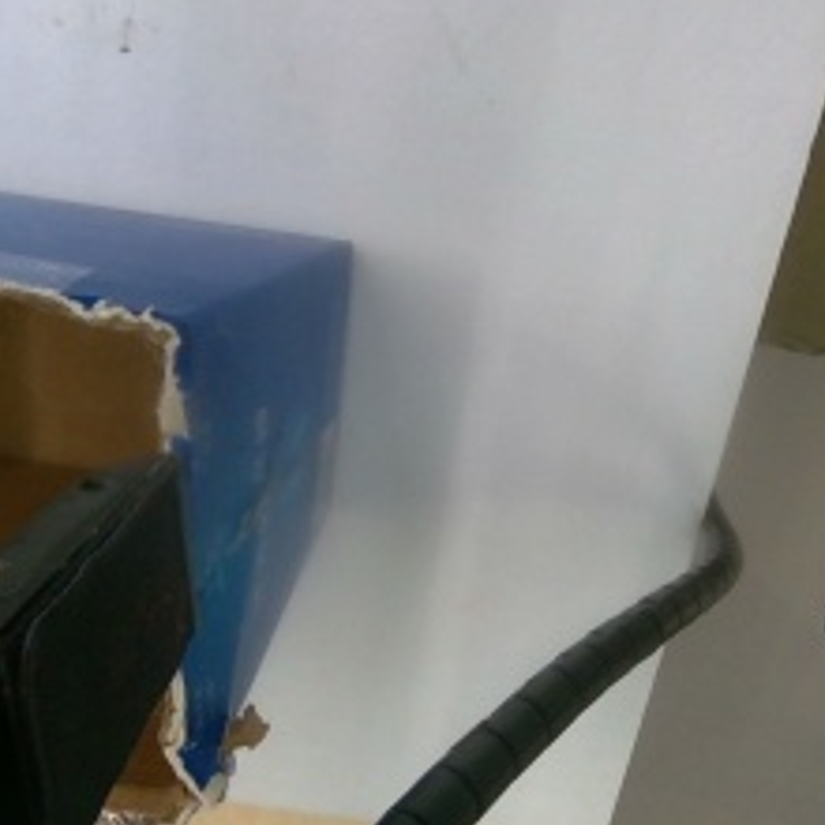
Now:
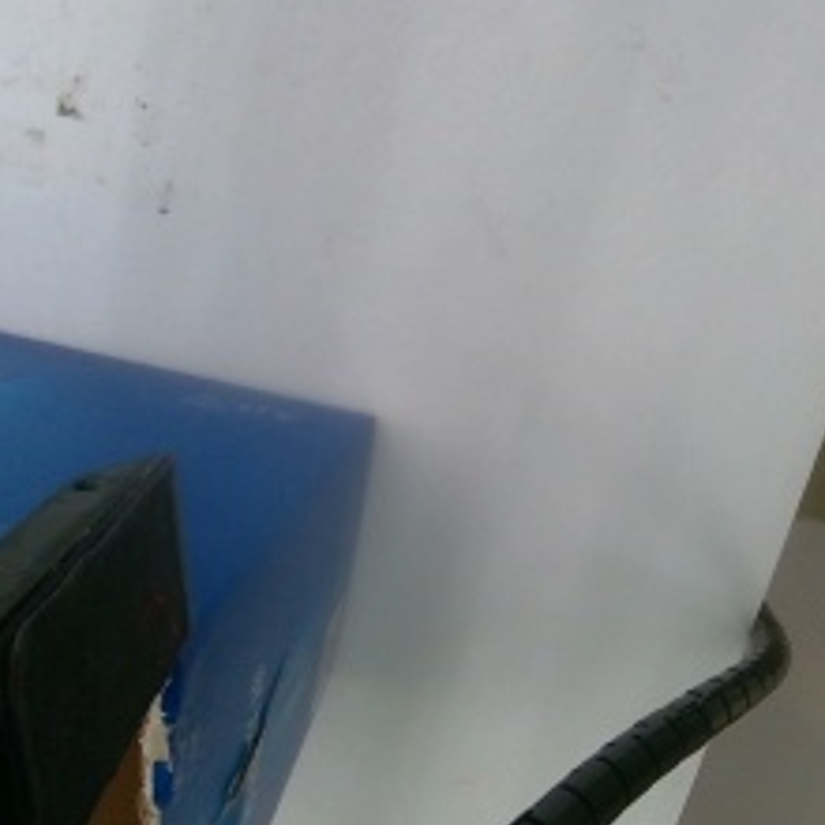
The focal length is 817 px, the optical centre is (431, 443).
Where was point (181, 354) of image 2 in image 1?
[156, 194]
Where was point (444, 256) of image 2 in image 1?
[403, 72]
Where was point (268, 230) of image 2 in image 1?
[229, 59]
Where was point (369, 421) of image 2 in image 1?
[346, 249]
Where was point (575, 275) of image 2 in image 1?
[531, 80]
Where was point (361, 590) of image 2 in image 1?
[351, 414]
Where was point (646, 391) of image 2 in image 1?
[606, 191]
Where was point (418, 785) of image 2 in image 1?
[420, 599]
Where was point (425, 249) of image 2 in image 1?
[385, 66]
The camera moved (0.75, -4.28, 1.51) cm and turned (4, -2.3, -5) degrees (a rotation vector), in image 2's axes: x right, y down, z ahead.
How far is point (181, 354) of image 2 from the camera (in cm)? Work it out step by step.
Match in image 1: (156, 194)
Lens distortion: small
Corrected for the turn = (156, 194) rotated by (-4, 2.3, 5) degrees = (216, 237)
Parallax in y = 237 − 354 = -117 px
Pixels from centre = 237 − 443 = -206 px
Depth = (focal length × move down − pixels from centre × move ahead) ÷ parallax = (817 × (-4.28) − (-206) × 1.51) ÷ (-117) = (-3496.76 − (-311.06)) ÷ (-117) = -3185.7 ÷ (-117) = 27.2 cm
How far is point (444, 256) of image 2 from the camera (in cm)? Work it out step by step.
Match in image 1: (403, 72)
Lens distortion: small
Corrected for the turn = (403, 72) rotated by (-4, 2.3, 5) degrees = (465, 139)
Parallax in y = 139 − 256 = -117 px
Pixels from centre = 139 − 443 = -304 px
Depth = (focal length × move down − pixels from centre × move ahead) ÷ parallax = (817 × (-4.28) − (-304) × 1.51) ÷ (-117) = (-3496.76 − (-459.04)) ÷ (-117) = -3037.72 ÷ (-117) = 26.0 cm
